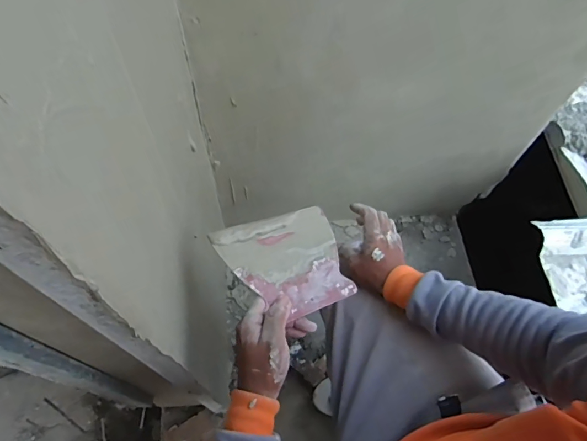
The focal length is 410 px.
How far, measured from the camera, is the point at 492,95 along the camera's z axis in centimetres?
85.2

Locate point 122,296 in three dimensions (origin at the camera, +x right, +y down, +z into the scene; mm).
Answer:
(-119, 54, 280)

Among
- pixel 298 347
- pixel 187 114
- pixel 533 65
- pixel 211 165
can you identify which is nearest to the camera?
pixel 187 114

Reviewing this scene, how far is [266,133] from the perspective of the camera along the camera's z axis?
890mm

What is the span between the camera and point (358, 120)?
0.87 m

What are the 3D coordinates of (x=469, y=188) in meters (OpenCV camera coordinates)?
(0.468, -0.080, 1.140)

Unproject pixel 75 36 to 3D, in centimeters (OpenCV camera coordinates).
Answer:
(-12.6, -10.5, 24.3)

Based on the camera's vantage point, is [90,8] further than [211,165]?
No

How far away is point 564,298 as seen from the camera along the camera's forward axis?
0.78m

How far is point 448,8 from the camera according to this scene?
0.70 metres

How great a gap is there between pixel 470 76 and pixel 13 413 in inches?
59.98

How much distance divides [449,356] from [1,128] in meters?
0.55

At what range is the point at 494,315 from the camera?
47.5 cm

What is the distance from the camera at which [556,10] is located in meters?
0.72

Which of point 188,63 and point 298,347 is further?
point 298,347

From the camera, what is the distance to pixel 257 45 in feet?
2.28

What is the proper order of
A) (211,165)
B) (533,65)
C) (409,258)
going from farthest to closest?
(409,258), (211,165), (533,65)

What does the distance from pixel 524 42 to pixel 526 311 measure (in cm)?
52.4

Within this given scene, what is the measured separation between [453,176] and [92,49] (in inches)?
37.46

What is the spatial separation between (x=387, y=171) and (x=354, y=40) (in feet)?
1.15

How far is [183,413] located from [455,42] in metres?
0.94

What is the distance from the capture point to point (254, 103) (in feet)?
2.65

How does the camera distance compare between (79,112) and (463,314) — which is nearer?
(79,112)
